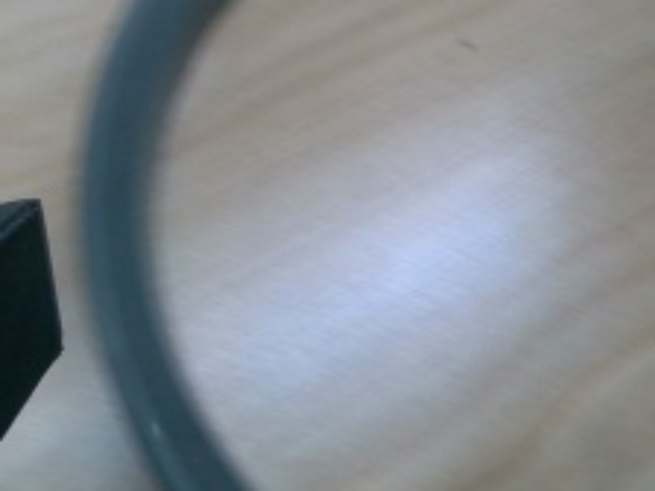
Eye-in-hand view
more distant of pixel (574, 483) / pixel (349, 188) = Pixel (349, 188)
more distant of pixel (413, 381) / pixel (483, 150) = Pixel (483, 150)
pixel (48, 401) depth estimate = 0.139 m
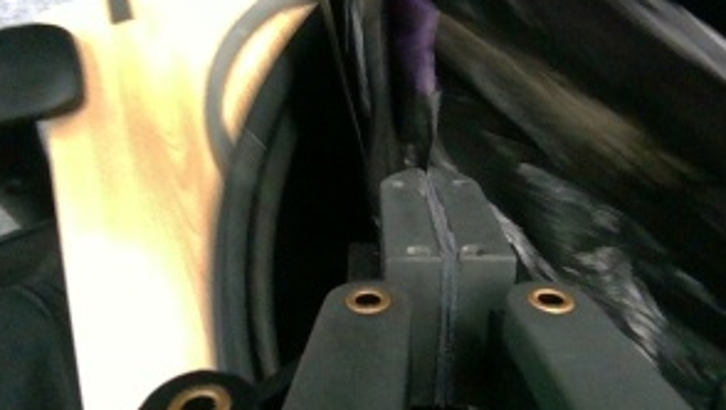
more distant of pixel (65, 154) / pixel (100, 403) = Pixel (65, 154)
more distant of pixel (201, 193) / pixel (586, 379) = Pixel (201, 193)
pixel (60, 48) depth estimate = 0.455 m
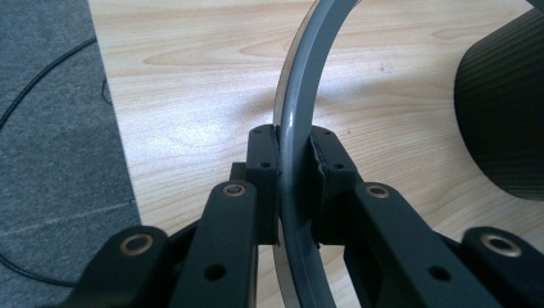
more distant of pixel (236, 51) / pixel (511, 254) = Pixel (236, 51)
more distant of pixel (180, 163) / pixel (498, 75) = Pixel (498, 75)
pixel (376, 222) depth estimate = 0.064 m
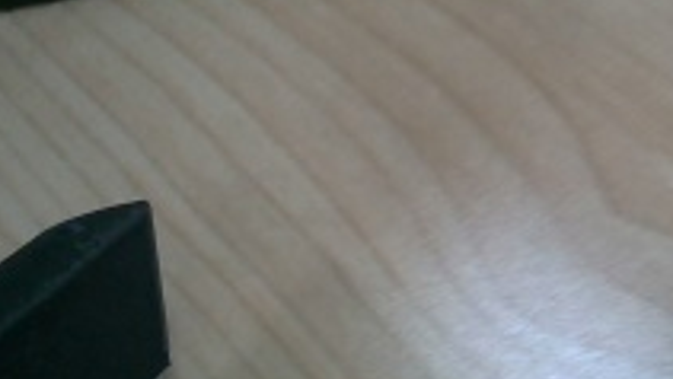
more distant of pixel (208, 36) / pixel (511, 227) = Pixel (208, 36)
more distant of pixel (649, 119) / pixel (103, 272) = Pixel (649, 119)
pixel (192, 173) depth estimate = 0.128 m
